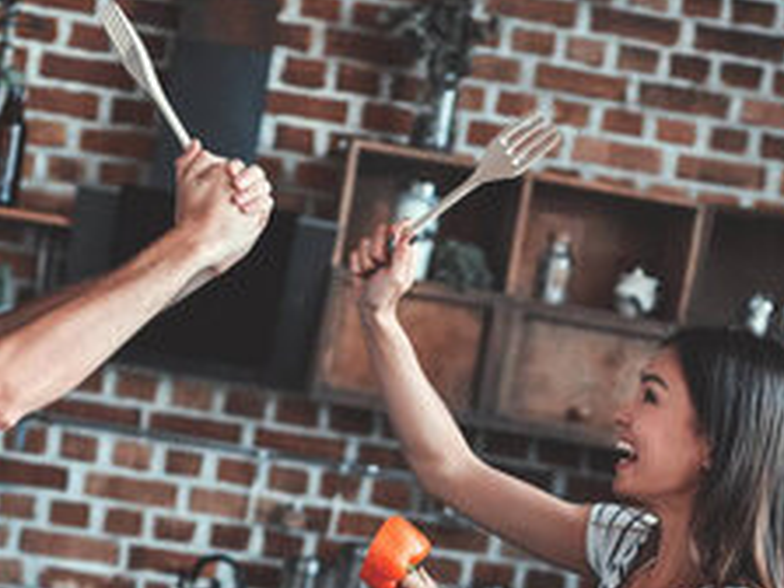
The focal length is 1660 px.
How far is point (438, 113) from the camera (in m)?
4.086
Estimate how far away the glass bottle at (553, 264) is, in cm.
415.2
